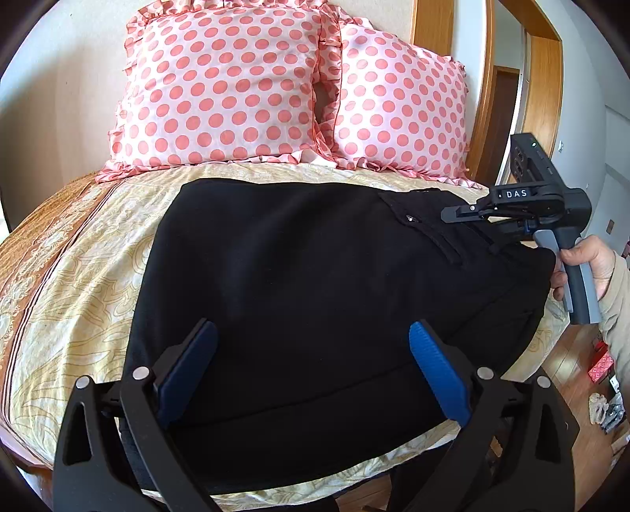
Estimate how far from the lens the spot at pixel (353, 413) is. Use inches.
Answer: 3.5 inches
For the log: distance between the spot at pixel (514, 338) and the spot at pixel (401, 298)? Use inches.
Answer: 3.5 inches
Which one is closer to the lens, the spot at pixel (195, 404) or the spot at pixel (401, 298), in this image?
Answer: The spot at pixel (195, 404)
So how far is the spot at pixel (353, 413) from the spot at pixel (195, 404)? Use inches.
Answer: 2.7 inches
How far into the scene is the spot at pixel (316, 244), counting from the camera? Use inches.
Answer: 6.4 inches
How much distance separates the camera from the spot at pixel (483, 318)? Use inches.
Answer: 4.9 inches
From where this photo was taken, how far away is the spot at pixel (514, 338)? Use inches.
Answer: 4.4 inches
